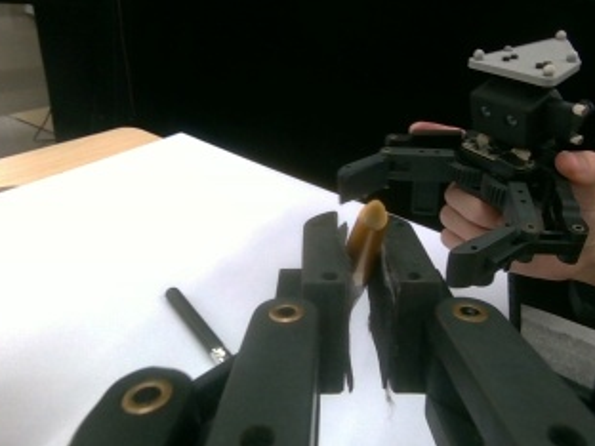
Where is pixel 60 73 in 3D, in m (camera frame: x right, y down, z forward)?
(-0.709, -0.448, 1.258)

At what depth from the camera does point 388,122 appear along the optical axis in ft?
3.51

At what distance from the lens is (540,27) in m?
0.88

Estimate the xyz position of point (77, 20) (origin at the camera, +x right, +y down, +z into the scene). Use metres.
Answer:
(-0.629, -0.582, 1.201)

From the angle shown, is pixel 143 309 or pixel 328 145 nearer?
pixel 143 309

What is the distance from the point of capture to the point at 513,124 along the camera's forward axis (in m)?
0.23

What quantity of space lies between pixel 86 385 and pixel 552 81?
1.062 feet

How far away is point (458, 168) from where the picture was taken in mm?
261

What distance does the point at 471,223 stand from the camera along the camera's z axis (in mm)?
280

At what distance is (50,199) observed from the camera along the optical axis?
424 mm

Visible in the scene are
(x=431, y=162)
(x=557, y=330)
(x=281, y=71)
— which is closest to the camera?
(x=431, y=162)

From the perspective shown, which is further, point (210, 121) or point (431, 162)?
point (210, 121)

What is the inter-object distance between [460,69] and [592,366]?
1130mm

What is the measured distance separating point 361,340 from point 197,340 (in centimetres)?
13.0

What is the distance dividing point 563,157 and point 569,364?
4.730 ft

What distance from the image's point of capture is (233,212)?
0.47 meters

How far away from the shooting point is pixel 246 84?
1.19 metres

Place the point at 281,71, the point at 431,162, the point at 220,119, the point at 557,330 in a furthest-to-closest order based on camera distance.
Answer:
the point at 557,330, the point at 220,119, the point at 281,71, the point at 431,162

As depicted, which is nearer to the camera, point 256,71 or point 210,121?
point 256,71

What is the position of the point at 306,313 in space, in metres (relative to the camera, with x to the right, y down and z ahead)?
(0.002, 0.016, 0.072)

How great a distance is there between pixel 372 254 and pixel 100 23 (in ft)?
4.70

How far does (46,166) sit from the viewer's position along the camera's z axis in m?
0.51

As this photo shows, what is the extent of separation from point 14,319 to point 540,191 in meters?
0.35
